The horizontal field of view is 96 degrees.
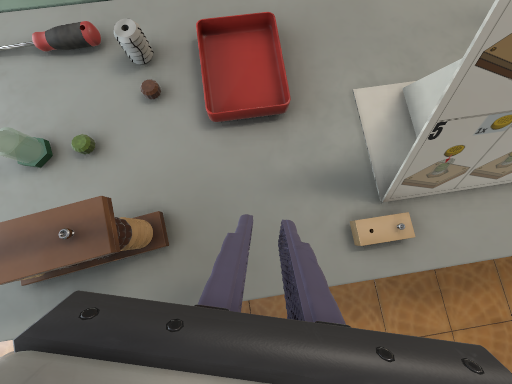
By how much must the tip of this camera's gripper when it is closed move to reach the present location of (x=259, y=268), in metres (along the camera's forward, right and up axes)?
(0.131, -0.004, -0.077)

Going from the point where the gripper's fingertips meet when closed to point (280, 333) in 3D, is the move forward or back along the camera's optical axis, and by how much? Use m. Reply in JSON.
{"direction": "back", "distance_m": 0.139}

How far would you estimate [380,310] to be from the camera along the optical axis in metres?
1.078

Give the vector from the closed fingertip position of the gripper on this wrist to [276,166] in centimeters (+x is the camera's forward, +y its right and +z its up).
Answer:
(15.9, 2.3, 7.4)

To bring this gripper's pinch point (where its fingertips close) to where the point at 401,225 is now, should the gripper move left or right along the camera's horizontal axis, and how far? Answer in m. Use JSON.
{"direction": "right", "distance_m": 0.195}

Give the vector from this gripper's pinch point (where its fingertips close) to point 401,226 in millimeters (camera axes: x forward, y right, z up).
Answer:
(120, 195, -15)

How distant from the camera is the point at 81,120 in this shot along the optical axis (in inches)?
14.74

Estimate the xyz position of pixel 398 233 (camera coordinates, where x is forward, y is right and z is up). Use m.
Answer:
(0.329, 0.202, -0.059)

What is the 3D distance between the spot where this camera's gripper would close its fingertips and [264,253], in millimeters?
147

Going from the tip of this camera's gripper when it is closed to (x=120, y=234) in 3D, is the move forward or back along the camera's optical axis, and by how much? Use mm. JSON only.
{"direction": "forward", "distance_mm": 42}

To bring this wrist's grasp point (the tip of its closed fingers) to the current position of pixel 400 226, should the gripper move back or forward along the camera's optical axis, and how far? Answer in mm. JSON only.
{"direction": "forward", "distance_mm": 120}

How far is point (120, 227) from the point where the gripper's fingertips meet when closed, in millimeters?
160

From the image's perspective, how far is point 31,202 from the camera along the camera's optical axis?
350 millimetres

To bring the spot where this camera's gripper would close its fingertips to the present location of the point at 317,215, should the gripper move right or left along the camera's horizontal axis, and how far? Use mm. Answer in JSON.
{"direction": "right", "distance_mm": 84}

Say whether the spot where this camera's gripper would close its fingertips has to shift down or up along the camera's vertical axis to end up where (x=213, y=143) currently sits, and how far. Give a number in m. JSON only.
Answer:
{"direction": "up", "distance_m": 0.111}

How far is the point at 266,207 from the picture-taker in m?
0.353
